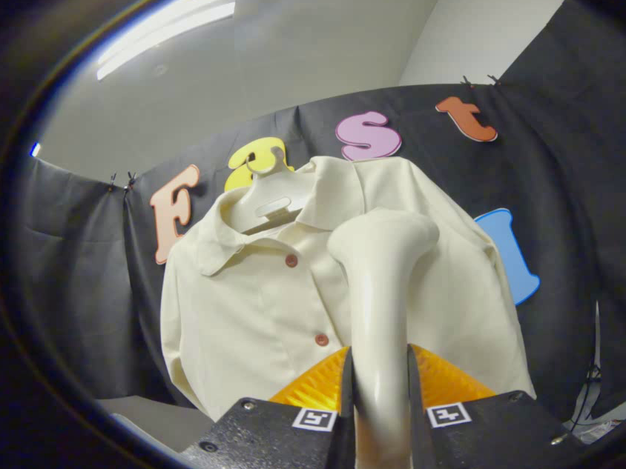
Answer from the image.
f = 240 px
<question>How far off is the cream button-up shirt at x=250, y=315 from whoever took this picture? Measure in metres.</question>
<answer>0.248m</answer>
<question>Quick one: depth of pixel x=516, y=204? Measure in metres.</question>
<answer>0.519m</answer>
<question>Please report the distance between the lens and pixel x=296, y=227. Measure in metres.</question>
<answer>0.268m</answer>
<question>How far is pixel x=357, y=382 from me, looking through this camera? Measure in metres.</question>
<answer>0.104m</answer>
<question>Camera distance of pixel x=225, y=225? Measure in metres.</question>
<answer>0.290m</answer>
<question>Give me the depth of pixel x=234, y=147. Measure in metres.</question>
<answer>0.802m</answer>
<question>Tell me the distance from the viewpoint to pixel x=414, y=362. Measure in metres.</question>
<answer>0.100m</answer>
